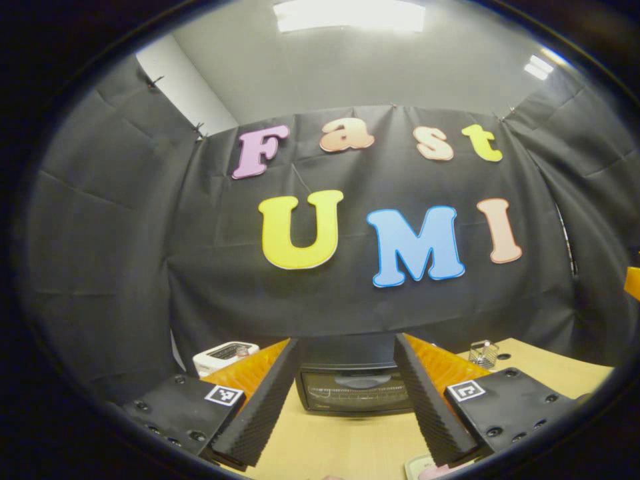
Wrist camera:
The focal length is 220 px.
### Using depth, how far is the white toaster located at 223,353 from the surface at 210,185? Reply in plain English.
The direct distance between the white toaster located at 223,353 and the surface at 210,185 works out to 88.7 cm.

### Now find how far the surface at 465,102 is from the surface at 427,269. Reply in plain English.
The surface at 465,102 lies at a distance from the surface at 427,269 of about 225.5 cm.

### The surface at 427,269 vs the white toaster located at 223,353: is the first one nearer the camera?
no

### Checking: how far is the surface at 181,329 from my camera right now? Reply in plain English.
The surface at 181,329 lies at roughly 78.7 cm from the camera.

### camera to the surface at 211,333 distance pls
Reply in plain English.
The surface at 211,333 sits 79.1 cm from the camera.

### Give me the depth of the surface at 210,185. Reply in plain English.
The camera depth at the surface at 210,185 is 97.8 cm.

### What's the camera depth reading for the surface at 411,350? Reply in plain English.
The distance between the lens and the surface at 411,350 is 11.5 cm.

